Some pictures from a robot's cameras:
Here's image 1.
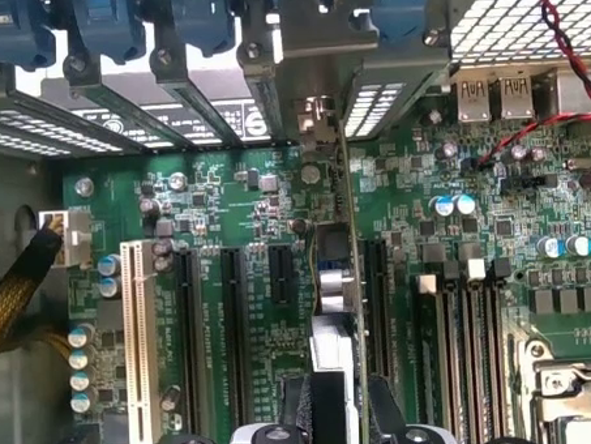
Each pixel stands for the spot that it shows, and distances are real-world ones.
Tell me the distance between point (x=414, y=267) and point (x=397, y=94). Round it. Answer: The distance is about 10 cm.
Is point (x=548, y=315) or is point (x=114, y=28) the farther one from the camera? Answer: Point (x=548, y=315) is the farther one.
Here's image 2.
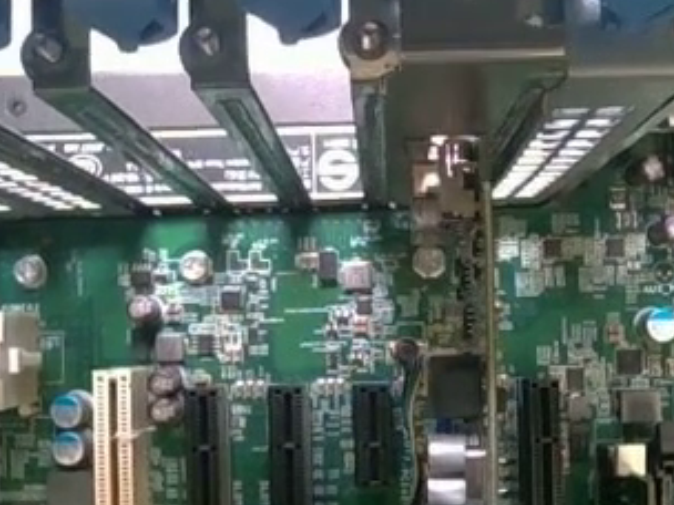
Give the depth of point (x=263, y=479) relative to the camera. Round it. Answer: Maybe 22 cm.
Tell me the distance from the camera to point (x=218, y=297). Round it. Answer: I'd estimate 22 cm.
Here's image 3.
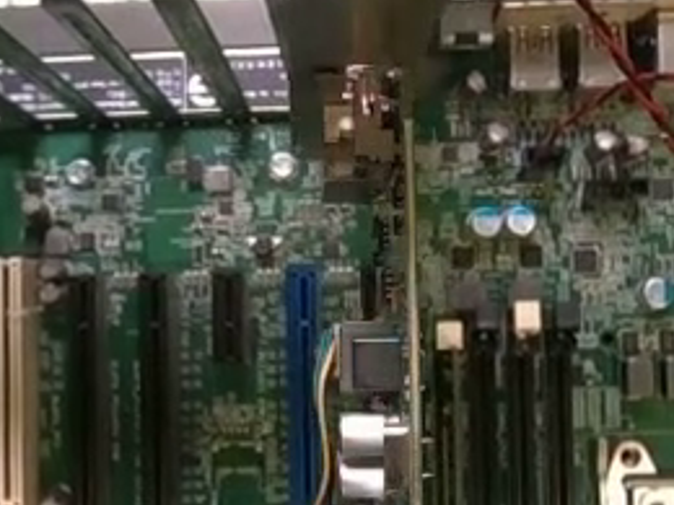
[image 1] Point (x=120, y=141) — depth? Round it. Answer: 20 cm or so.
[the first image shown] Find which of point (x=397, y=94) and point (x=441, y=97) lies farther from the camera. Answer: point (x=441, y=97)
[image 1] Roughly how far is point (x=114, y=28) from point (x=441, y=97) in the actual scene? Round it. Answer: About 15 cm, straight-line.
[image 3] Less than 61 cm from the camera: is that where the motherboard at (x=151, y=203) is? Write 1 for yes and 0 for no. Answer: 1
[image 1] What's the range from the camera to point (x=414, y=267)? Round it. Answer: Around 23 cm.
